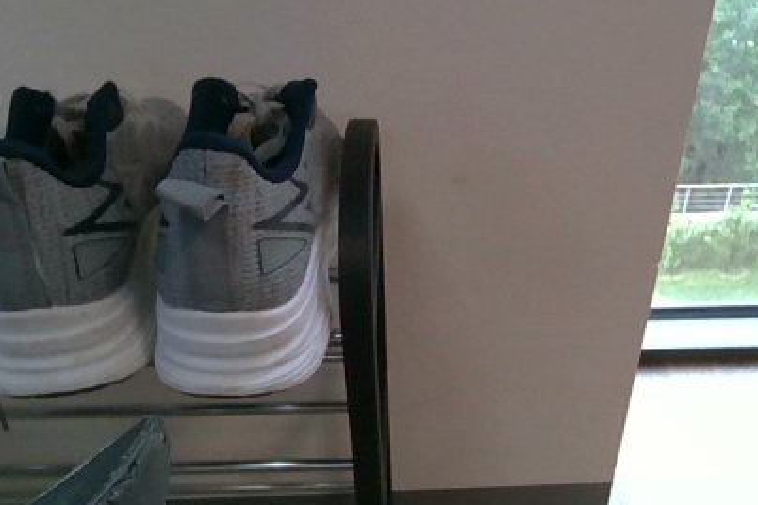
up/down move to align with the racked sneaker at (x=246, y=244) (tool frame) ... Down by 3.6 in
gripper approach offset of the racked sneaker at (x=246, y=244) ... 9.2 in
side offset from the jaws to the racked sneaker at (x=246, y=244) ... Left by 3.5 in
